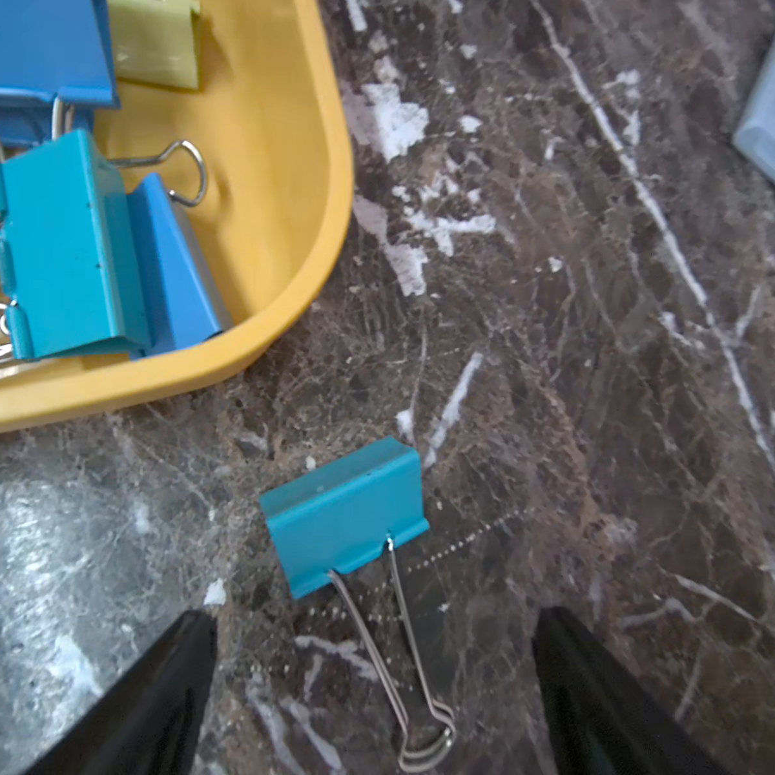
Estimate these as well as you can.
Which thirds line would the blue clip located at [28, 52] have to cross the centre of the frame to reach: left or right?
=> right
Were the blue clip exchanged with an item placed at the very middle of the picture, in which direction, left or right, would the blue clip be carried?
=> right
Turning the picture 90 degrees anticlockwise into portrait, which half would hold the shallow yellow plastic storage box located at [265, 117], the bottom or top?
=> bottom
